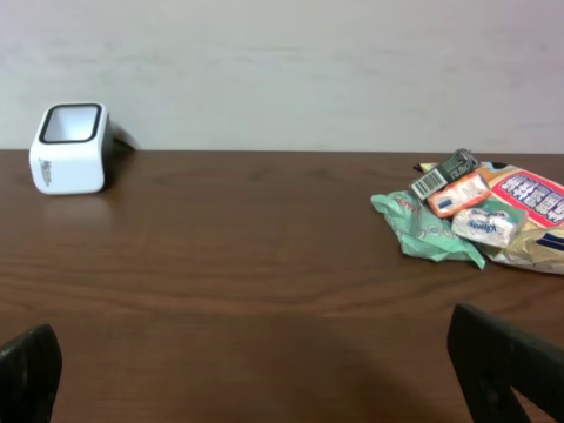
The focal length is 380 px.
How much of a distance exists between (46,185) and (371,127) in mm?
470

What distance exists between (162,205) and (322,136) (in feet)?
0.918

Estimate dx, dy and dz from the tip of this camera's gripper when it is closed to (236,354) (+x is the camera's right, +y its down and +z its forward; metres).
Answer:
(-0.025, 0.073, 0.191)

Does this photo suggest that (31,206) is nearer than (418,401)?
No

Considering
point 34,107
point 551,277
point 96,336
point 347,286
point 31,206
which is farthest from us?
point 34,107

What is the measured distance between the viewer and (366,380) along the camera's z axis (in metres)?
0.276

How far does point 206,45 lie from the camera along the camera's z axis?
0.521 meters

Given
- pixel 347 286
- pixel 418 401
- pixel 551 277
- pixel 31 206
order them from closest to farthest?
1. pixel 418 401
2. pixel 347 286
3. pixel 551 277
4. pixel 31 206

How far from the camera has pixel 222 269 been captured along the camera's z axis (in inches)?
14.40

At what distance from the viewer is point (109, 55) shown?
517 millimetres

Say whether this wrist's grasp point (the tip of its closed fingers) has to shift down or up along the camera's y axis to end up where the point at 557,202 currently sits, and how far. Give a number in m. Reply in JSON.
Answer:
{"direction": "up", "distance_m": 0.043}

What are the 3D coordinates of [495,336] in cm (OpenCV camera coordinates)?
(4.1, 2.4, 7.8)

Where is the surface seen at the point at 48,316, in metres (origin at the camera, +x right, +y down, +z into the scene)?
(-0.195, 0.088, 0.300)

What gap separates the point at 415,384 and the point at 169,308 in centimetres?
19.7

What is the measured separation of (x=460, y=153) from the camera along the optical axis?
404 millimetres

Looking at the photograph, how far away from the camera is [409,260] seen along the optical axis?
396 millimetres

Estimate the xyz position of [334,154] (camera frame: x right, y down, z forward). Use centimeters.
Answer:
(8.1, -9.0, 61.5)

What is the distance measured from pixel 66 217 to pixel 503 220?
45.9 centimetres

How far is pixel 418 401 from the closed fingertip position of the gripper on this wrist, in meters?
0.220

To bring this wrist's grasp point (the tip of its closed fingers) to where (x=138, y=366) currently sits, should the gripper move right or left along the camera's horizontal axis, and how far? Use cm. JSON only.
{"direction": "left", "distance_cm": 9.6}

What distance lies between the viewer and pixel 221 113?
57.5cm

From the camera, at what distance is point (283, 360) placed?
28.4cm

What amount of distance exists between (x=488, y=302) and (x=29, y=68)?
2.095 feet

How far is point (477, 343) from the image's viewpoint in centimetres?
8.4

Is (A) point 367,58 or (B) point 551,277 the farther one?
(A) point 367,58

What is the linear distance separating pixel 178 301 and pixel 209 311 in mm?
31

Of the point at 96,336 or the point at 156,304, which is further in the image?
the point at 156,304
